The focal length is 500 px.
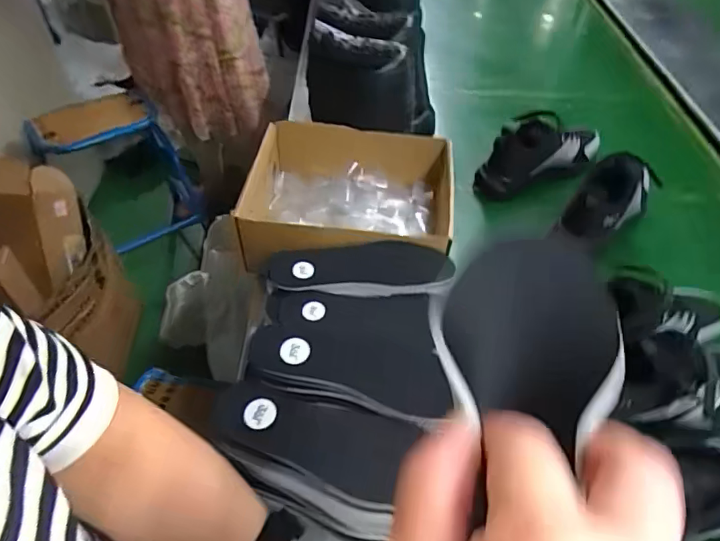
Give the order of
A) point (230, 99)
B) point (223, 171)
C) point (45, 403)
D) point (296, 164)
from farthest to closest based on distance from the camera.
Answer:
point (223, 171)
point (230, 99)
point (296, 164)
point (45, 403)

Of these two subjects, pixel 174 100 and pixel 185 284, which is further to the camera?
pixel 174 100

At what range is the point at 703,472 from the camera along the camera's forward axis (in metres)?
0.442

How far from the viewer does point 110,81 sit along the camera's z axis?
1687mm

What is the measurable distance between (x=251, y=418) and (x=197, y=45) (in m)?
1.005

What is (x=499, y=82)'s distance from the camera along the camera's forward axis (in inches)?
43.74

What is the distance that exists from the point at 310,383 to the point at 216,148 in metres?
1.395

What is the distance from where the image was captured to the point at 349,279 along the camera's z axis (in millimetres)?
549

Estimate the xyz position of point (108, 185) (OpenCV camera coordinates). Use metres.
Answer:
(-0.886, -0.301, 1.779)

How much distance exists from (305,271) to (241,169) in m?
1.254

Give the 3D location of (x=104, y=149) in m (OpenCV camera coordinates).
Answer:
(-0.893, -0.423, 1.766)

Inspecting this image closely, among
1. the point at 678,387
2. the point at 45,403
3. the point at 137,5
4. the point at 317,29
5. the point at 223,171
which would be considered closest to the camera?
the point at 45,403

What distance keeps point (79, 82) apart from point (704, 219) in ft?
5.788

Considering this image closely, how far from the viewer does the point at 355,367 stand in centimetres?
46.6

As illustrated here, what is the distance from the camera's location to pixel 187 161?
172.1cm

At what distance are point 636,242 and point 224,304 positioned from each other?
820 mm

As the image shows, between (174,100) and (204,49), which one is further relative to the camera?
(174,100)

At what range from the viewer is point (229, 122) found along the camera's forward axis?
1.322 m

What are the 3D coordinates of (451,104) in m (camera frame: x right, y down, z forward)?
(0.194, -0.354, 1.073)

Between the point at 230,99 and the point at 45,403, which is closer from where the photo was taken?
the point at 45,403

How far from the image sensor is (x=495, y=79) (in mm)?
1125

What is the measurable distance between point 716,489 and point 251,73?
127.4cm

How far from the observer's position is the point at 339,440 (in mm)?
490
